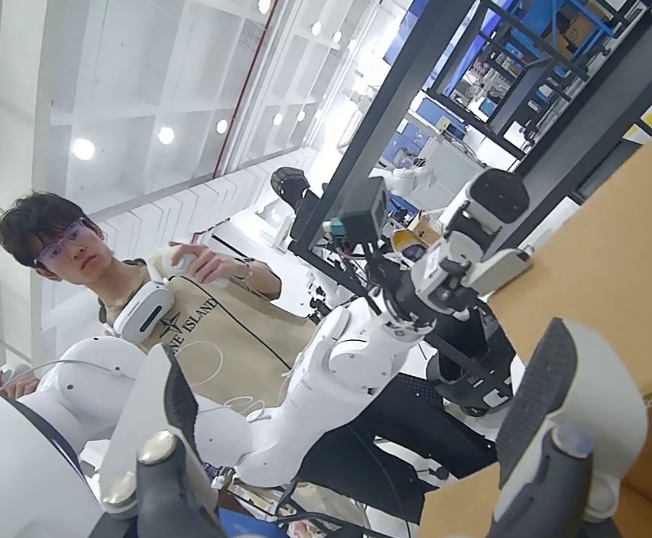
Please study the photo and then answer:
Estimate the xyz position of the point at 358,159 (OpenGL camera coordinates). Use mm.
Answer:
(56, 191, -687)

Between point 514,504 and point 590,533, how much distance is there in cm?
2.4

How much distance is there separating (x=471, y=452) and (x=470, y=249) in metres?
0.722

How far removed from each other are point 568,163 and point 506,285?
435mm

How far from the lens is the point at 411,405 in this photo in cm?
86.1

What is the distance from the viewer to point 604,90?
2.095ft

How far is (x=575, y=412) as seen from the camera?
65 mm

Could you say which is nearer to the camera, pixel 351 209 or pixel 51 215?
pixel 351 209

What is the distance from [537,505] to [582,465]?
0.040 feet

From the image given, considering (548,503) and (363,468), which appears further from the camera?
(363,468)

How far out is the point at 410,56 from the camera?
1.936 feet

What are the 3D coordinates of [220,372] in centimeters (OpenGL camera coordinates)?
(-24.4, -24.6, -85.6)

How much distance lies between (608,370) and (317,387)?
0.428 m

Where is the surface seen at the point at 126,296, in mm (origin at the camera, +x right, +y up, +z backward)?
(-490, -76, -953)

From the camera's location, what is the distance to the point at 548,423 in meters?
0.067

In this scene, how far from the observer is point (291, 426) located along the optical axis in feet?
1.693

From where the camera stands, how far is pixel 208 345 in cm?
88.8

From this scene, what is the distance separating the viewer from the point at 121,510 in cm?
7.2

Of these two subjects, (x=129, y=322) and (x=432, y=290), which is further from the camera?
(x=129, y=322)

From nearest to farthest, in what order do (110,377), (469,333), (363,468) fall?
(110,377) < (363,468) < (469,333)

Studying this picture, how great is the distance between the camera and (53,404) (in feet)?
1.409

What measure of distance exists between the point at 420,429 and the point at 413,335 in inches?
22.70

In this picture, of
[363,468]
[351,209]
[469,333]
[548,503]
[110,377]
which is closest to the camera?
[548,503]
